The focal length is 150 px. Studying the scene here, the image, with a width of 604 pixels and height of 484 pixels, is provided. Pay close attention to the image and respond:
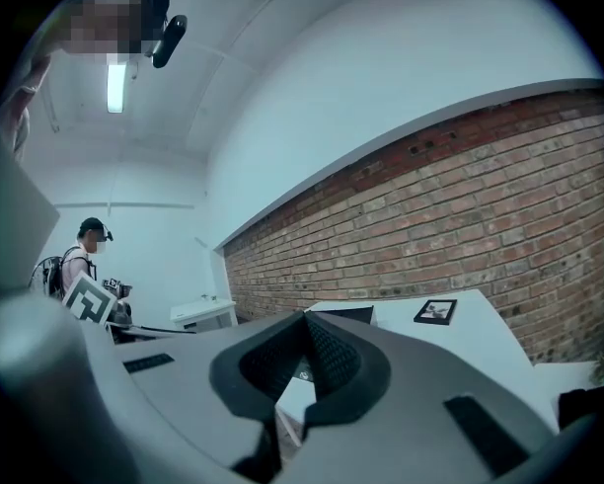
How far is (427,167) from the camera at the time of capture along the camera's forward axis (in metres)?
0.463

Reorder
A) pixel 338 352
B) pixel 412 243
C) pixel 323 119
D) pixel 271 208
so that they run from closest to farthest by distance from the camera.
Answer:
1. pixel 338 352
2. pixel 412 243
3. pixel 323 119
4. pixel 271 208

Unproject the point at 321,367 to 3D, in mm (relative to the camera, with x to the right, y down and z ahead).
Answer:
(12, 82, 80)

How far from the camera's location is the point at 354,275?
72.0cm

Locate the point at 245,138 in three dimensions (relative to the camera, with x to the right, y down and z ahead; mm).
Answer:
(-551, -985, 1218)

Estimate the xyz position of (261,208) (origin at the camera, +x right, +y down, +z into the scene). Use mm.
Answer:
(-291, -234, 1027)

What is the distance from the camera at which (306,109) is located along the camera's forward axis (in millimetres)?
704

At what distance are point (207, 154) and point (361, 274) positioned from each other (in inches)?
120.81

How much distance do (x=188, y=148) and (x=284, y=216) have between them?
7.880 feet

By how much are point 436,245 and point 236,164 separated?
1.675 meters

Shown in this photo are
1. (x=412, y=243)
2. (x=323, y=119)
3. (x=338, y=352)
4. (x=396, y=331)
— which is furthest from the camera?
(x=323, y=119)

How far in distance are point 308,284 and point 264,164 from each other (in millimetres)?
898

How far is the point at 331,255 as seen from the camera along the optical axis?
81.7 centimetres

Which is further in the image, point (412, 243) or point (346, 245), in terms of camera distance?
point (346, 245)

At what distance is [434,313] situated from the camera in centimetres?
34.0

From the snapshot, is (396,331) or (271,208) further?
(271,208)

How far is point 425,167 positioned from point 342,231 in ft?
1.608

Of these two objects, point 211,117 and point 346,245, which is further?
point 211,117

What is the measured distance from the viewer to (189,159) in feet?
6.659

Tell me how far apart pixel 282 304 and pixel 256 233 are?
676 mm

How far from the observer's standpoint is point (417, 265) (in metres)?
0.518

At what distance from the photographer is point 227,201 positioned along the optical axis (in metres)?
1.483

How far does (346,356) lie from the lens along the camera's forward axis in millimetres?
63
